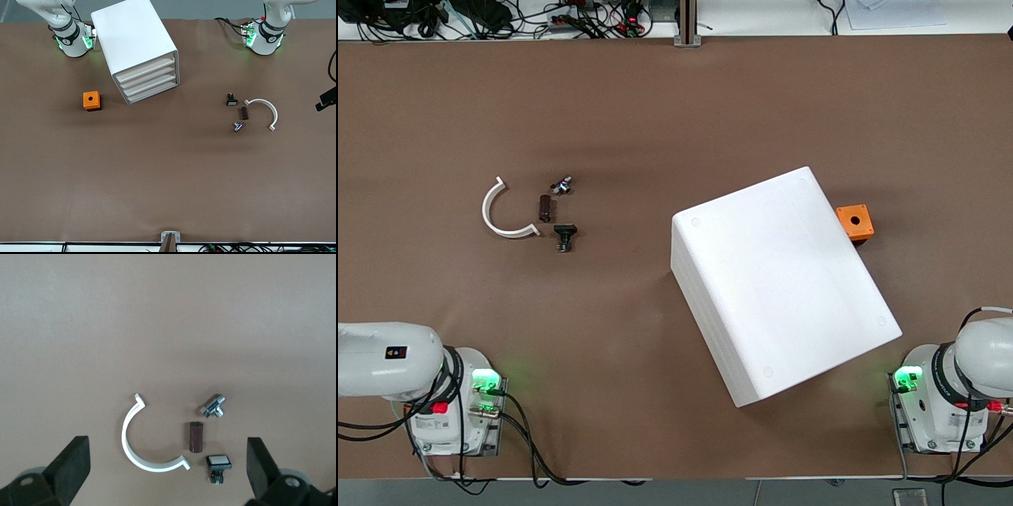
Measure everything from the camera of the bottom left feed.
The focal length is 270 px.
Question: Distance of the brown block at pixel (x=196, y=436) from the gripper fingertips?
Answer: 42.7 cm

